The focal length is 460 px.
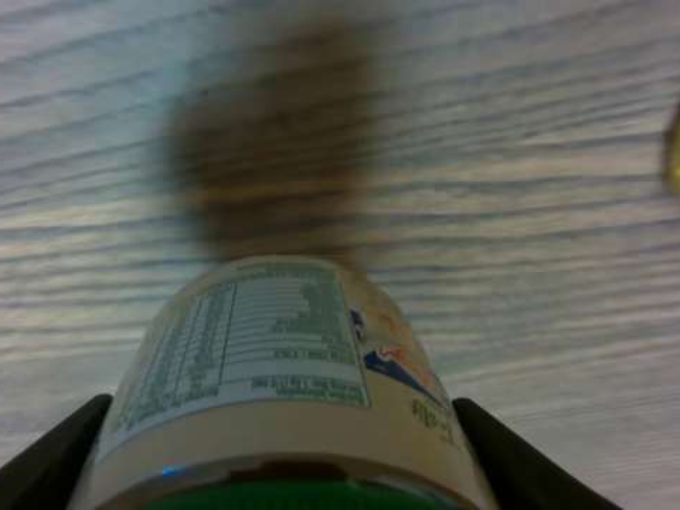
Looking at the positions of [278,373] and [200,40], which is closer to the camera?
[278,373]

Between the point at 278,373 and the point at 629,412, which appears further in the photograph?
the point at 629,412

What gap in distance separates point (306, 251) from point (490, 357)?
0.258 feet

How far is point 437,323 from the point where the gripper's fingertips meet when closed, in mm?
77

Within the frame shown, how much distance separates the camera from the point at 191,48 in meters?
0.11

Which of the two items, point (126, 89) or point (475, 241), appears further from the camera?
point (475, 241)

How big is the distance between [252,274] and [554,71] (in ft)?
0.31

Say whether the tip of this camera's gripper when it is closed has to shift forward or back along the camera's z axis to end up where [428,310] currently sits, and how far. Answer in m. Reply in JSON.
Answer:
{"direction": "forward", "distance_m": 0.060}

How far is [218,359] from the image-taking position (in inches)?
2.83

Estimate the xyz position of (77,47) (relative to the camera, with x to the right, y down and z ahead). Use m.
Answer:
(-0.064, -0.051, 0.105)

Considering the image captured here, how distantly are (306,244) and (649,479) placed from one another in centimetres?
19.0

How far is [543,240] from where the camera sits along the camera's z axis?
14.7cm

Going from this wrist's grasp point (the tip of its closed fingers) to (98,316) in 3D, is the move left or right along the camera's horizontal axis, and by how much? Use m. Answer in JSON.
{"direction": "left", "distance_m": 0.069}

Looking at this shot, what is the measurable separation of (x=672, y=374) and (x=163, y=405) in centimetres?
18.9

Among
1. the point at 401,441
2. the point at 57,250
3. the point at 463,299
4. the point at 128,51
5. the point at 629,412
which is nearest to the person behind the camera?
the point at 401,441

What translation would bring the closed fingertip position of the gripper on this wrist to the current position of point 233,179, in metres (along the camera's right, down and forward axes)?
(-0.020, -0.056, 0.031)

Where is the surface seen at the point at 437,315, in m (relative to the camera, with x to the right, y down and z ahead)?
(0.032, 0.020, 0.156)

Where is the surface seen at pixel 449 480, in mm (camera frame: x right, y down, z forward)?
(15, 30, 63)

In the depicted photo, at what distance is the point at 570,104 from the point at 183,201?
108 mm

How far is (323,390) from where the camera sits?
2.65 inches

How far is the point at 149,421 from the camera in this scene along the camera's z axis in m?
0.06

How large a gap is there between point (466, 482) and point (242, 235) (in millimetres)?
91

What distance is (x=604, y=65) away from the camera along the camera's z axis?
4.86 inches

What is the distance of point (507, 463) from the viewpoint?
0.232 ft

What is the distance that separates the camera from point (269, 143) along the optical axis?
12.2cm

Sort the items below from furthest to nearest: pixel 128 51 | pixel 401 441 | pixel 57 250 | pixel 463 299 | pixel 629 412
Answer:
pixel 629 412 > pixel 463 299 > pixel 57 250 > pixel 128 51 > pixel 401 441

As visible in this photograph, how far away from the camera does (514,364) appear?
6.72 inches
